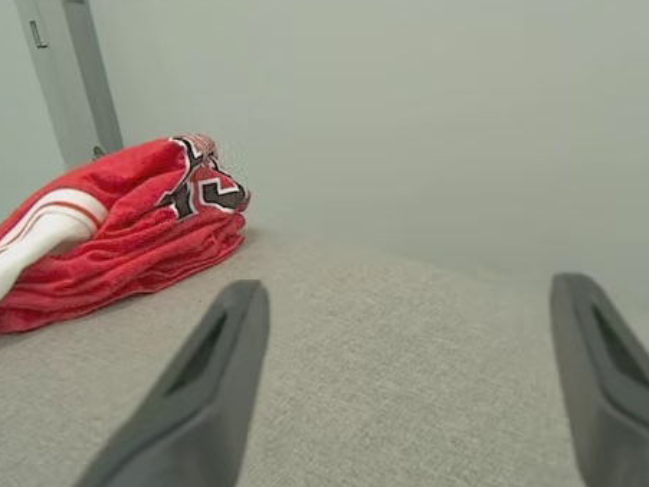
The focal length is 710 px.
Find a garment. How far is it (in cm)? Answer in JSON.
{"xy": [133, 221], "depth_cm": 43.7}
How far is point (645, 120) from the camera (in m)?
0.623
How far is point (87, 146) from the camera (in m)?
1.060
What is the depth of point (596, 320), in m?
0.097
